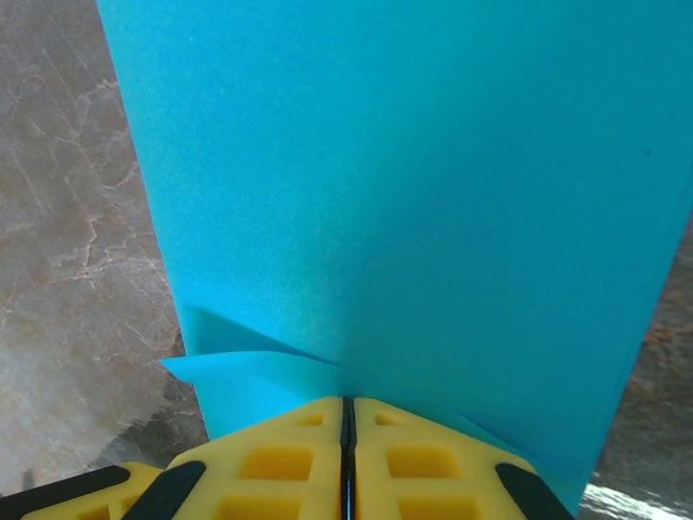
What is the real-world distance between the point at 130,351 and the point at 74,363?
4.9 cm

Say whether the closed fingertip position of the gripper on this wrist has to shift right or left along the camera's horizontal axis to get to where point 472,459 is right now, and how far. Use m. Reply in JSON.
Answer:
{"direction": "right", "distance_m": 0.018}

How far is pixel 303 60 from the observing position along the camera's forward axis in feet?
0.217

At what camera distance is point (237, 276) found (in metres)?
0.094

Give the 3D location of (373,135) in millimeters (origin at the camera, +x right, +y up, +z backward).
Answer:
(3, 19, -66)

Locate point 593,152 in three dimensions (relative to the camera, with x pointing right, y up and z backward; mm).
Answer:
(31, 13, -53)

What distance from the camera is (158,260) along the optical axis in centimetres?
10.7

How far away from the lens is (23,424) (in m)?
0.239

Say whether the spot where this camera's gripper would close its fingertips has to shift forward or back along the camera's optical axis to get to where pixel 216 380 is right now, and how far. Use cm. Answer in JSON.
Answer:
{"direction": "forward", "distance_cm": 2.1}

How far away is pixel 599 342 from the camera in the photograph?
61 millimetres

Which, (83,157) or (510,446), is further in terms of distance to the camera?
(83,157)

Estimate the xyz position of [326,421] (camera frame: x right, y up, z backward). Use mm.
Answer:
(-4, -30, -76)

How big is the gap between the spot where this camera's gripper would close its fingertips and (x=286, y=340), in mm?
22

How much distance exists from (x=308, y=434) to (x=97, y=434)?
0.161 m

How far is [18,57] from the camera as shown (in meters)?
0.102

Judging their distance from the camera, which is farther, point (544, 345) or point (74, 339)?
point (74, 339)

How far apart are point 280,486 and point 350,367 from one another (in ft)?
0.107

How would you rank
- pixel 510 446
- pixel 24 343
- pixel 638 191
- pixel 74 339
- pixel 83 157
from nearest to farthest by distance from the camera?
1. pixel 638 191
2. pixel 510 446
3. pixel 83 157
4. pixel 74 339
5. pixel 24 343

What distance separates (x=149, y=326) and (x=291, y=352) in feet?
0.176

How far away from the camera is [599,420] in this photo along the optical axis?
0.215 feet

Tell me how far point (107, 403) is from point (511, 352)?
160 millimetres

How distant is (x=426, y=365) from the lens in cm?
7.8

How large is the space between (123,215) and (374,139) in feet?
0.244

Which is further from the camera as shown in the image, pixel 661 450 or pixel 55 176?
pixel 55 176

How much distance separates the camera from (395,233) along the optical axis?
0.230ft

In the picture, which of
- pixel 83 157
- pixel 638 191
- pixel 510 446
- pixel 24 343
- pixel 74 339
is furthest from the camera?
pixel 24 343

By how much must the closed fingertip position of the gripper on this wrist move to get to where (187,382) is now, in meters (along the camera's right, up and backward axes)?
(-0.049, -0.002, -0.032)
